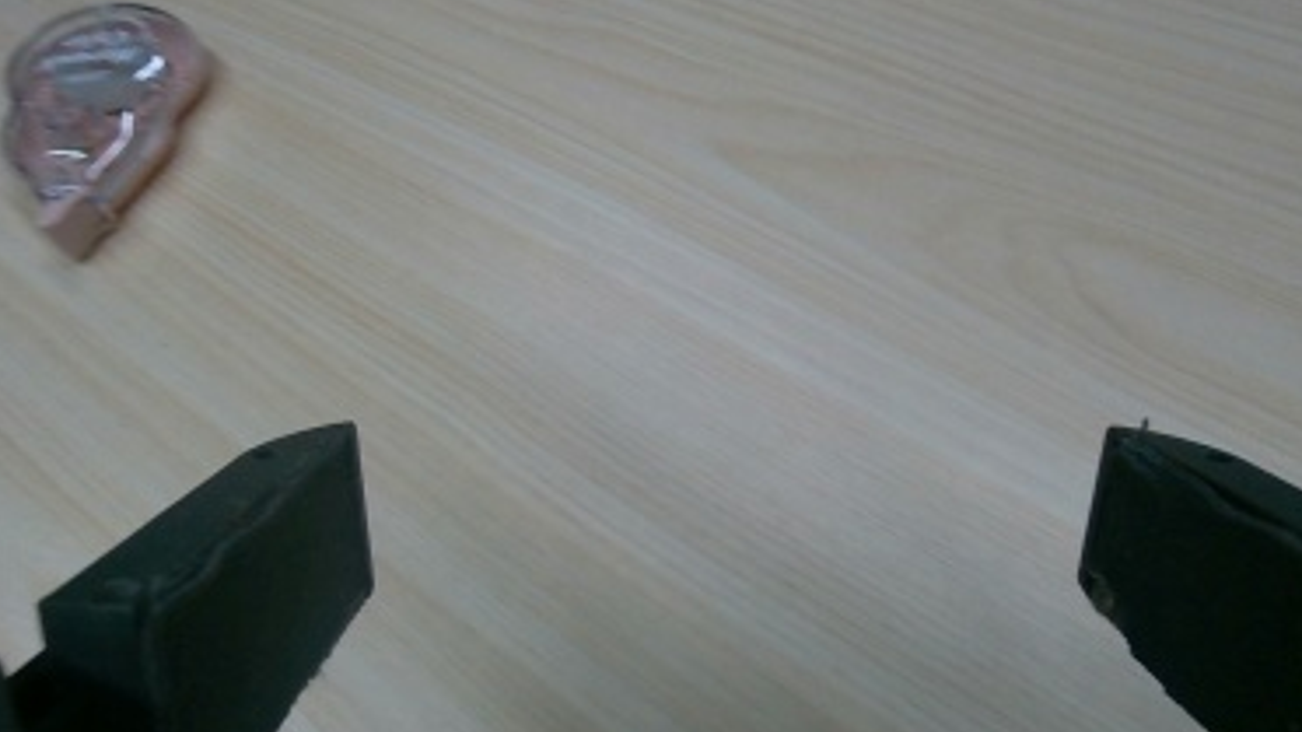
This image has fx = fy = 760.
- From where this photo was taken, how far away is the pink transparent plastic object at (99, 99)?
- That's 22.0 centimetres.
